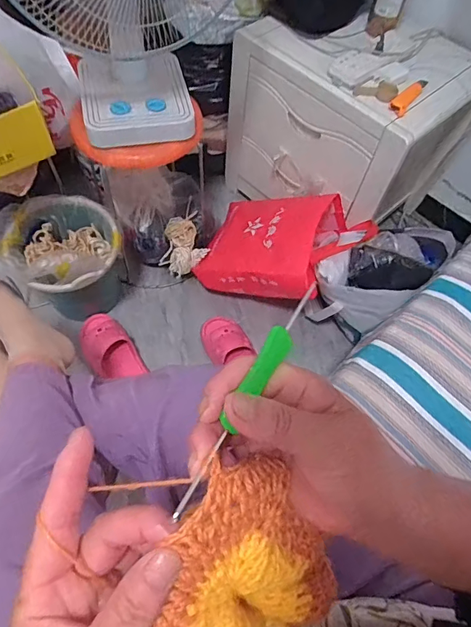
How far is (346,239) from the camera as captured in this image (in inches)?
40.61

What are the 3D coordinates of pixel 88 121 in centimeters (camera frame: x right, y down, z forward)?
(-29.9, -39.2, 87.6)

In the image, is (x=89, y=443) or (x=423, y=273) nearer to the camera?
(x=89, y=443)

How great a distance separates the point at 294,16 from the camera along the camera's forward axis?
1079mm

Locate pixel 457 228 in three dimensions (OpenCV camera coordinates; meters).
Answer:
(0.706, -0.271, 1.369)

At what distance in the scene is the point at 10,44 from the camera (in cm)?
104.8

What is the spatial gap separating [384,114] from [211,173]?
0.661 m

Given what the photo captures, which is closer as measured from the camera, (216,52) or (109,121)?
(109,121)

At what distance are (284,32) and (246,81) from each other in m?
0.144

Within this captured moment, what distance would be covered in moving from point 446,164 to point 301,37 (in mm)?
585

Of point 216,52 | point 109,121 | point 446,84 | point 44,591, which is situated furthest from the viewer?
point 216,52

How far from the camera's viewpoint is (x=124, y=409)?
20.34 inches

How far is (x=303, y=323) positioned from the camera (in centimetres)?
119.4

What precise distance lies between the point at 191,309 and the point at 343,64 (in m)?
0.705

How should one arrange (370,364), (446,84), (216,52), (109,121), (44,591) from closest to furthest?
(44,591), (370,364), (109,121), (446,84), (216,52)

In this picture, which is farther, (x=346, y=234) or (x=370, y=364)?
(x=346, y=234)

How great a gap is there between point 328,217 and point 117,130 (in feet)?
1.889

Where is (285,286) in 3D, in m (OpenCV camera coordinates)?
(0.117, -0.063, 1.018)

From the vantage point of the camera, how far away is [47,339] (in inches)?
27.88

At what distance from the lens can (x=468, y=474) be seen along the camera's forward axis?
0.522m

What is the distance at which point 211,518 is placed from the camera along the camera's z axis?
198mm

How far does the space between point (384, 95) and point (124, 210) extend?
71.4cm

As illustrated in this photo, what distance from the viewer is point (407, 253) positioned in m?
1.002
